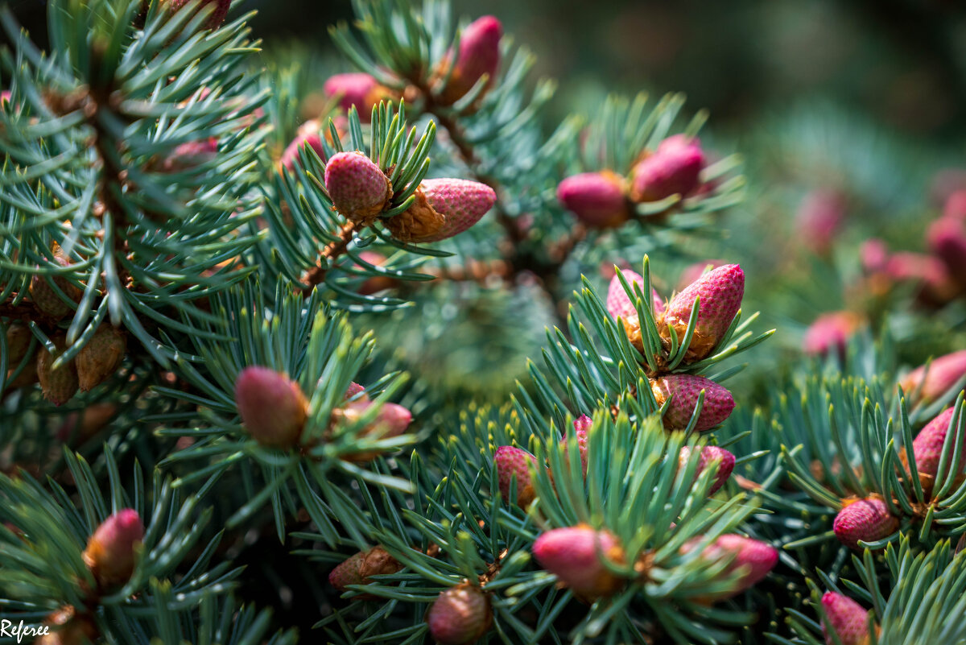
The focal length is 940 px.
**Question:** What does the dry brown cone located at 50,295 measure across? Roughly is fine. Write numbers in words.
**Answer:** thirteen millimetres

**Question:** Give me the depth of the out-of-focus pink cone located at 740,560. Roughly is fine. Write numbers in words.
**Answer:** two hundred eleven millimetres

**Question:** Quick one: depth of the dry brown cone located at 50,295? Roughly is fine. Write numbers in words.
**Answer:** two hundred forty-one millimetres

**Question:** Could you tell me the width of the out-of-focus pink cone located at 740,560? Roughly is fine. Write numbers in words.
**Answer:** fourteen millimetres

